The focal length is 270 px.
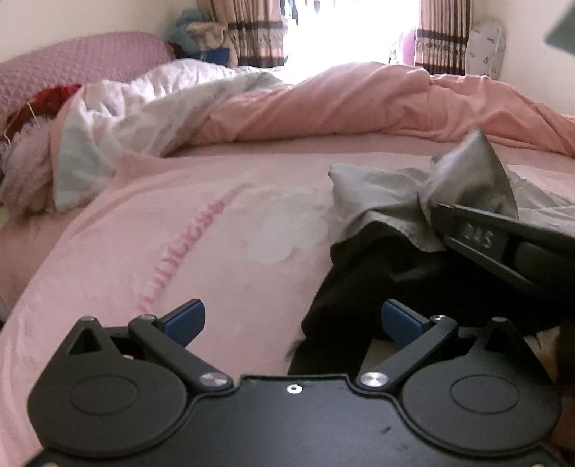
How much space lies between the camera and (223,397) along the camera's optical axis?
5.4 cm

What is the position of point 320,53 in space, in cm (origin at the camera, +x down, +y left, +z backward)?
(-177.2, -31.4, -227.0)

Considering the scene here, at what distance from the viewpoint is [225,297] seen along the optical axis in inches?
10.73

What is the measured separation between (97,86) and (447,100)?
3.442ft

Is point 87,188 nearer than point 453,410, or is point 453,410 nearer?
point 453,410

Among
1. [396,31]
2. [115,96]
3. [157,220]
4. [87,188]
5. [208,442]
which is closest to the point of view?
[208,442]

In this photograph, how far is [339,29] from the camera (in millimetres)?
2159

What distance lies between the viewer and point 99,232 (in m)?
0.38

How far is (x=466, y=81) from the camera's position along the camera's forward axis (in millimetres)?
665

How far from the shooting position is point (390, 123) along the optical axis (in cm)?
61.8

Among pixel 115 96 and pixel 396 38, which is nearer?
pixel 115 96

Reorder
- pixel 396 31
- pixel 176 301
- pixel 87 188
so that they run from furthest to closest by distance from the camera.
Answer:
pixel 396 31, pixel 87 188, pixel 176 301

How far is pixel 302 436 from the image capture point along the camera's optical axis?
4.3 cm

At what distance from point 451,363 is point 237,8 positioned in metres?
2.34

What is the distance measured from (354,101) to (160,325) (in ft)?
2.10

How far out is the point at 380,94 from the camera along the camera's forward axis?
589 millimetres

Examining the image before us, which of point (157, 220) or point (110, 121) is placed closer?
point (157, 220)

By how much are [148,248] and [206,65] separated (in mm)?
1461

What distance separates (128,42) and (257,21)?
973mm

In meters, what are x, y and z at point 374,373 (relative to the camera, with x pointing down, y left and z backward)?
(0.037, -0.023, -0.062)

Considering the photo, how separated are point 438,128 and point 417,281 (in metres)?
0.60

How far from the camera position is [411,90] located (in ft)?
1.98

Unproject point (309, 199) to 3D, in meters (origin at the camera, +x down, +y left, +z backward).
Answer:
(-0.049, -0.031, -0.390)
